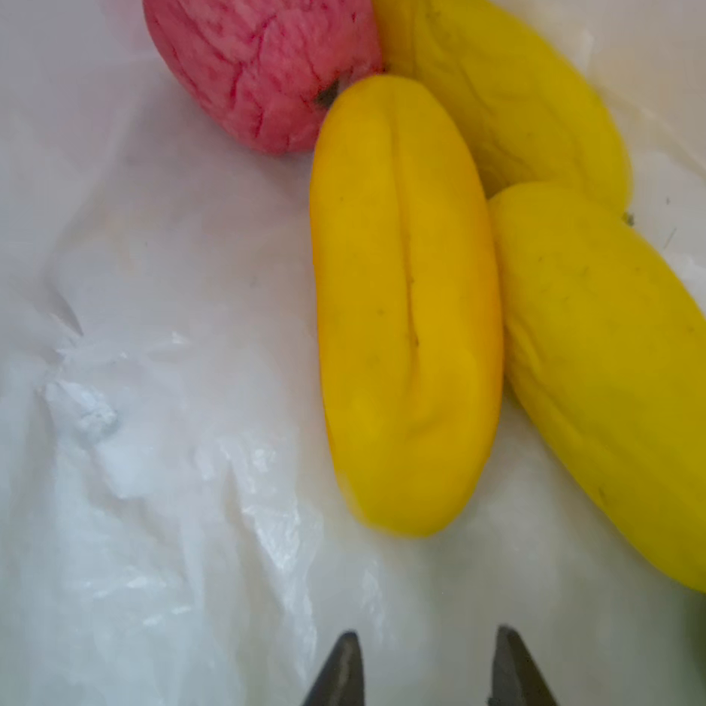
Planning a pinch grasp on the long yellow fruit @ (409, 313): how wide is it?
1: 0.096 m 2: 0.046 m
2
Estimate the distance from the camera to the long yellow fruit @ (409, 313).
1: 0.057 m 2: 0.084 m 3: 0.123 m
3
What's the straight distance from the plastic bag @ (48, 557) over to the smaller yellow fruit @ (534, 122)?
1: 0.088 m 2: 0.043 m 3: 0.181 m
3
